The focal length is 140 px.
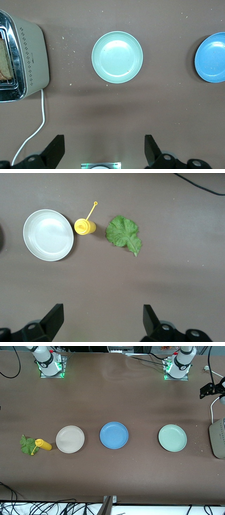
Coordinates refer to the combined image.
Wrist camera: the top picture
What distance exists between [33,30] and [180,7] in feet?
1.752

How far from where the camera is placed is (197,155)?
2.212ft

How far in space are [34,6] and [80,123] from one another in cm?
49.3

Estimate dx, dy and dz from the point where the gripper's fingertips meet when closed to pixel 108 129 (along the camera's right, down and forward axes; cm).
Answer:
(-1.5, 13.8, 45.9)

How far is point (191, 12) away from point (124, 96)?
1.384ft

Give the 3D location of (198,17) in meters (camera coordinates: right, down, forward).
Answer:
(0.329, -0.265, 0.526)

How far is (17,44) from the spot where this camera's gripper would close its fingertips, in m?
0.359

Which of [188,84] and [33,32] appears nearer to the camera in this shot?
[33,32]

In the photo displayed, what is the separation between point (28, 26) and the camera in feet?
1.374

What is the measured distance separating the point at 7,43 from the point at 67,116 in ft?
1.168

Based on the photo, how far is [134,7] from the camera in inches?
20.10

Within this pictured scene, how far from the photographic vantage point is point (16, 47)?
0.360 meters

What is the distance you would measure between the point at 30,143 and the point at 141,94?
1.819 feet

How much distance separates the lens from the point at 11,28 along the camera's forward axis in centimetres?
34.9

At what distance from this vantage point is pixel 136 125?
2.045ft

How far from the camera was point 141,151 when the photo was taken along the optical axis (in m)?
0.657

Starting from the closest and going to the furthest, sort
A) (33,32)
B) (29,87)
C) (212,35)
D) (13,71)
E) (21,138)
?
(13,71) < (29,87) < (33,32) < (212,35) < (21,138)

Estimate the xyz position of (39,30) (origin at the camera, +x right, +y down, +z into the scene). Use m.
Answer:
(-0.264, -0.196, 0.481)

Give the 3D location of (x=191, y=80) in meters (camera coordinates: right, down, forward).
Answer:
(0.334, -0.022, 0.583)

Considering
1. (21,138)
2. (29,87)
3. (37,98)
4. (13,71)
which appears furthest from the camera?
(21,138)

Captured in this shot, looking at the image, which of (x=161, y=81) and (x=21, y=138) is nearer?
(x=161, y=81)

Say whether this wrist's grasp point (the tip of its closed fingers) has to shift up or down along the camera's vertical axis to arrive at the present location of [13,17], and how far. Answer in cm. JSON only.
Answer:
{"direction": "up", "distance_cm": 24.4}

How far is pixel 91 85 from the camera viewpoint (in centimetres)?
57.4

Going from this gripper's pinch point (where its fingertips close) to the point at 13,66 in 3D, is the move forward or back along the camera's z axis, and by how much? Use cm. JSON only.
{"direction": "forward", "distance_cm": 20.4}

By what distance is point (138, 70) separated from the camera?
0.543 meters

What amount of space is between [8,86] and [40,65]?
122 millimetres

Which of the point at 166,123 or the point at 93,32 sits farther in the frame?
the point at 166,123
